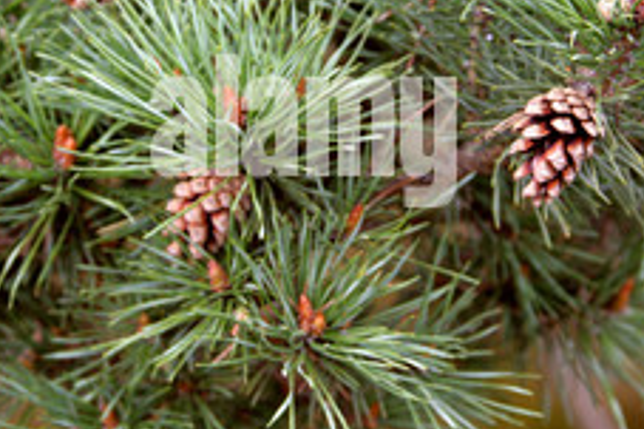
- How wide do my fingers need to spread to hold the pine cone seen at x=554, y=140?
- Roughly 3.5 centimetres.
